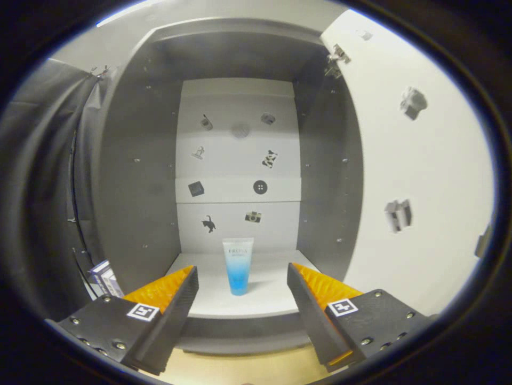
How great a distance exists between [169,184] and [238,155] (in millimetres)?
202

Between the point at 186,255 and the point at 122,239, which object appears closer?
the point at 122,239

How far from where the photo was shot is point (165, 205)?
360 millimetres

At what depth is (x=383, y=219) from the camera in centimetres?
19.1

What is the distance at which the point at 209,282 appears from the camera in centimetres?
30.4

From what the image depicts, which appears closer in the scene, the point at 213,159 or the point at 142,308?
the point at 142,308

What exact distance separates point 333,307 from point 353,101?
316 mm

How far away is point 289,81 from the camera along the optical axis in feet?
1.55

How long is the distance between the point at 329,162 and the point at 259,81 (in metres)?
0.39

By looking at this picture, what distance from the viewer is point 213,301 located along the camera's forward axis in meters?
0.24

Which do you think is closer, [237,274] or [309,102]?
[237,274]

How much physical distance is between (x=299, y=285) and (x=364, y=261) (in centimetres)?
17.3

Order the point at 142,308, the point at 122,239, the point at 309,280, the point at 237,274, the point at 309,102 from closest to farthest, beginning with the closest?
1. the point at 142,308
2. the point at 309,280
3. the point at 122,239
4. the point at 237,274
5. the point at 309,102

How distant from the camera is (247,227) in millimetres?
474

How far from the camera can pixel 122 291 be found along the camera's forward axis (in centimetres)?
15.2

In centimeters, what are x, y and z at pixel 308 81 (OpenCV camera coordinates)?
(14.6, -33.6, 35.8)

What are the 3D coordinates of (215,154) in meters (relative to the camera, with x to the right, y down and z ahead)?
(-0.108, -0.118, 0.456)

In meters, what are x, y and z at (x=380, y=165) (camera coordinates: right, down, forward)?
(0.173, -0.045, 0.196)

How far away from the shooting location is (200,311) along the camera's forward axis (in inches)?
8.21

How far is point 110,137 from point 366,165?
0.35m

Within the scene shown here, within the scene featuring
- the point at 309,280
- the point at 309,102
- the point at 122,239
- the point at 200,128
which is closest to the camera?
the point at 309,280

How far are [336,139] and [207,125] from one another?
0.34 meters

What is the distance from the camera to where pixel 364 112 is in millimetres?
206
